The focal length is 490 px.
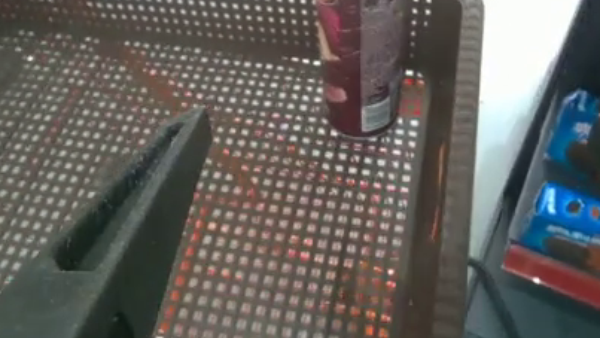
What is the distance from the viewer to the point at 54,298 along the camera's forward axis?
0.079m

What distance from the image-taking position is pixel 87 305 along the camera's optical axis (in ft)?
0.256

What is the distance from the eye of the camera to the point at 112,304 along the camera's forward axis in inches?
3.30

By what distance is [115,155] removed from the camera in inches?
16.99

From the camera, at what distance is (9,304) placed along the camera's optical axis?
0.260 ft

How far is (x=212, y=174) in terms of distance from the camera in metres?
0.407

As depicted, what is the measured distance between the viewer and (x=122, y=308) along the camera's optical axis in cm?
8.7

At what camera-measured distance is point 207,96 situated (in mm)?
449

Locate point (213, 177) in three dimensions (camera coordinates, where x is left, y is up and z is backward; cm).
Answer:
(6.8, -0.7, -40.6)

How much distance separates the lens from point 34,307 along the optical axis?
78mm
